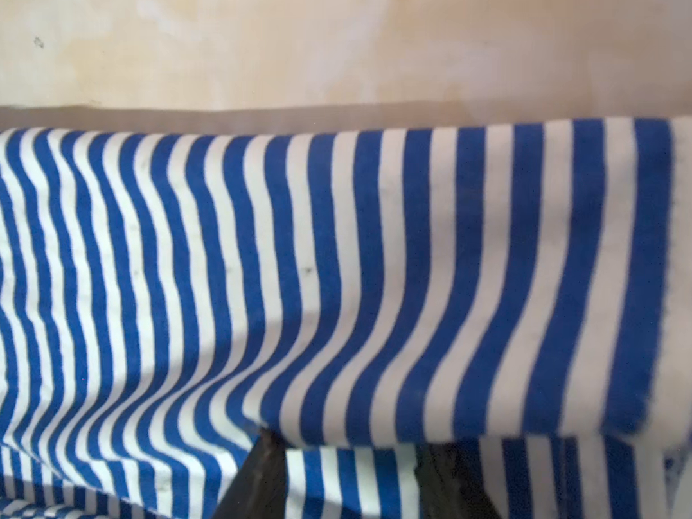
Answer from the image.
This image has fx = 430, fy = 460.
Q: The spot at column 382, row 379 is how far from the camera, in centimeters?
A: 8.6 cm.
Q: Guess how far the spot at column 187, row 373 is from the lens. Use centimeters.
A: 11.4 cm.
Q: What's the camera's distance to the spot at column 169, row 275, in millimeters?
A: 111 mm.
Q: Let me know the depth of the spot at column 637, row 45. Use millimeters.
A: 69 mm.
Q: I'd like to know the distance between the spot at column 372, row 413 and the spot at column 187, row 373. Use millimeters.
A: 54 mm.
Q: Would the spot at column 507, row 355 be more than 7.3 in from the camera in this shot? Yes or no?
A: No.
